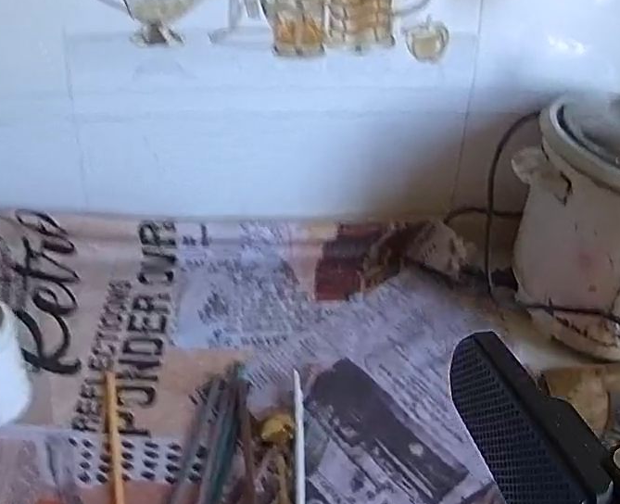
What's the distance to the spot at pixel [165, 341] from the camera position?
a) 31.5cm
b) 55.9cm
b) 55.9cm

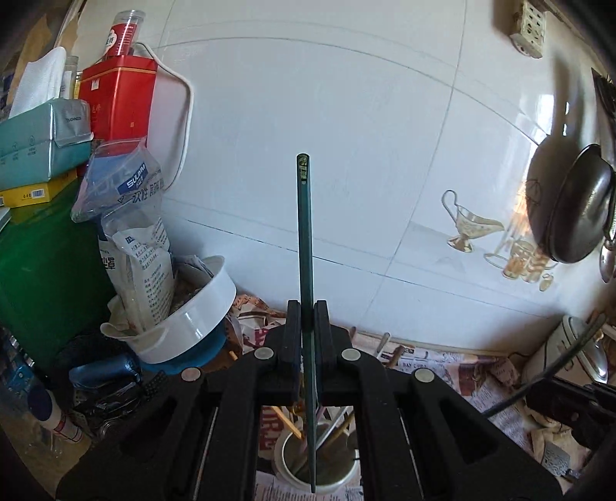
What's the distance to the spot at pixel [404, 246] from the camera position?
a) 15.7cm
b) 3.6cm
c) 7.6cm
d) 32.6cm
d) 32.6cm

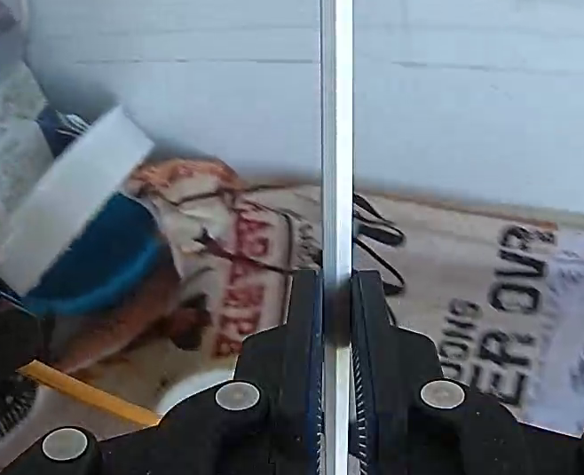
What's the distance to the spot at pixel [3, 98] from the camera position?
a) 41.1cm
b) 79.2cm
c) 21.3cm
a) 41.1cm

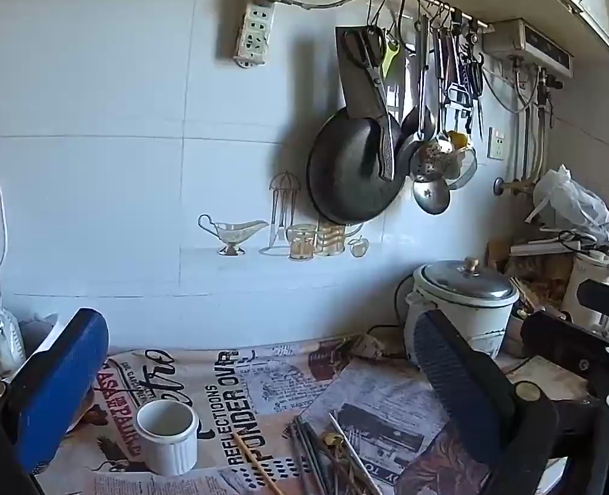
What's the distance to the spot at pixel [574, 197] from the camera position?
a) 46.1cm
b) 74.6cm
b) 74.6cm

